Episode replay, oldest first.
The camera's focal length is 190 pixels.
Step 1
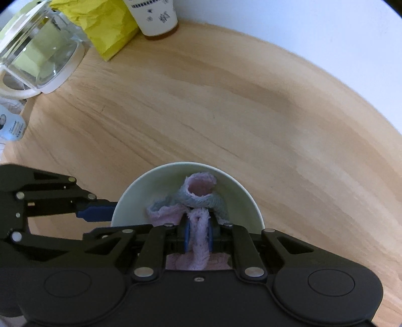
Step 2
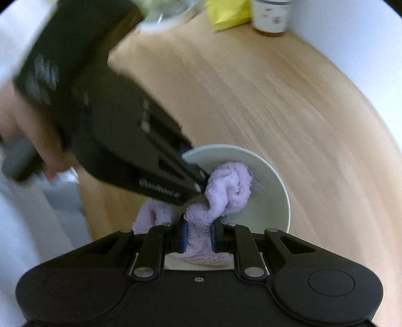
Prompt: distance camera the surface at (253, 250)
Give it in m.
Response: Approx. 0.07 meters.

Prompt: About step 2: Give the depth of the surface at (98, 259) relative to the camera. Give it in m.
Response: Approx. 0.06 meters.

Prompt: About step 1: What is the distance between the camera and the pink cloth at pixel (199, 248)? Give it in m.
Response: Approx. 0.11 meters.

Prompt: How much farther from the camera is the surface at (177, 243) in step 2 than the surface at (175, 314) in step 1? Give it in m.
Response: 0.06 meters.

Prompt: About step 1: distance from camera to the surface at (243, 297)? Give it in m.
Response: Approx. 0.04 meters.

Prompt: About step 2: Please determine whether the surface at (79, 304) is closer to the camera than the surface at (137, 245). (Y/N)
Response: Y.

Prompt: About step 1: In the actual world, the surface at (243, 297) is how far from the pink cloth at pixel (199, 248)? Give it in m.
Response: Approx. 0.07 meters.

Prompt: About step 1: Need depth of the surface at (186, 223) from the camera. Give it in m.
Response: Approx. 0.11 meters.

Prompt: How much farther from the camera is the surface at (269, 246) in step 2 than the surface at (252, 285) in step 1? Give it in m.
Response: 0.03 meters.

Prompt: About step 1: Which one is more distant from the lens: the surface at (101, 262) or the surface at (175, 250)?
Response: The surface at (175, 250).

